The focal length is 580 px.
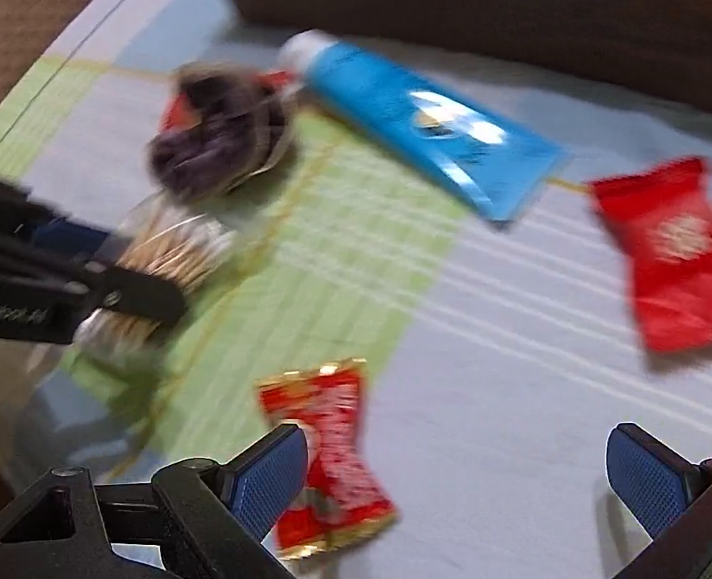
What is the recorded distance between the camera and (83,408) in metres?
0.245

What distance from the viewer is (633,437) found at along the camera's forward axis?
0.365ft

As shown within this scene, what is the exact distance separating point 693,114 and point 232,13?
0.929 feet

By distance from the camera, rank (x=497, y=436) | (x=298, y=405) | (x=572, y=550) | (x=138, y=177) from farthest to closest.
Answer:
(x=138, y=177) > (x=298, y=405) > (x=497, y=436) > (x=572, y=550)

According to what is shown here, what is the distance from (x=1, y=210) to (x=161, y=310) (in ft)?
0.281

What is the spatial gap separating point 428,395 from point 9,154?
1.158 ft

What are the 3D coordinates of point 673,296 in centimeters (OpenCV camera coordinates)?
(10.5, 0.2, 17.7)

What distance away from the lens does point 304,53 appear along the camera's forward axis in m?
0.264

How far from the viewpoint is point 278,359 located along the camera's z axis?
0.738 ft

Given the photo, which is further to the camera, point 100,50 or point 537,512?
point 100,50

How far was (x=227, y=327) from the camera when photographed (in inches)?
9.41

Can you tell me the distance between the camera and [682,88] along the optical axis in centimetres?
21.2

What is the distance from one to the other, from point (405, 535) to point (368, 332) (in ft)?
0.246

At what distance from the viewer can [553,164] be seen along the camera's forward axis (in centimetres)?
22.4

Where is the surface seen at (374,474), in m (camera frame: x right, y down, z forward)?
(0.005, 0.063, 0.194)

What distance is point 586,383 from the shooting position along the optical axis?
0.185 m

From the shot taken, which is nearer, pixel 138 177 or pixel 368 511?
pixel 368 511
